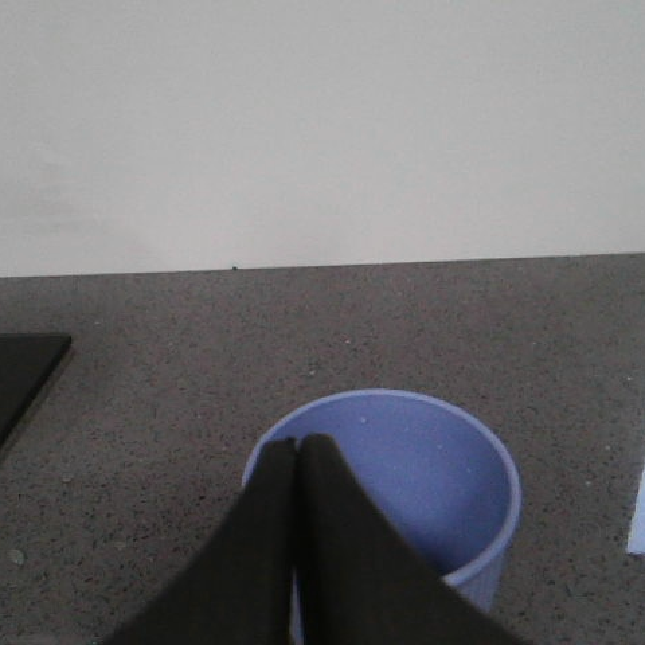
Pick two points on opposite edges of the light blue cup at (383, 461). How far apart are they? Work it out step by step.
Real span ~ 8.2 cm
Endpoints: (291, 412), (514, 532)
Span in pixels = sqrt((514 - 291)**2 + (532 - 412)**2) = 253 px
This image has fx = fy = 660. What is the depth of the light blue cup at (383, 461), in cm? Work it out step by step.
Distance from the camera = focal length * real span / span in pixels = 660 * 8.2 / 253 = 21.4 cm
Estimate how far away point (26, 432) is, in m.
0.401
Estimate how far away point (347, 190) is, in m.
0.525
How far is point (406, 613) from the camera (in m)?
0.065
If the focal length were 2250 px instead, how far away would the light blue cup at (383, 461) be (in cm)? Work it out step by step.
Distance from the camera = focal length * real span / span in pixels = 2250 * 8.2 / 253 = 72.9 cm
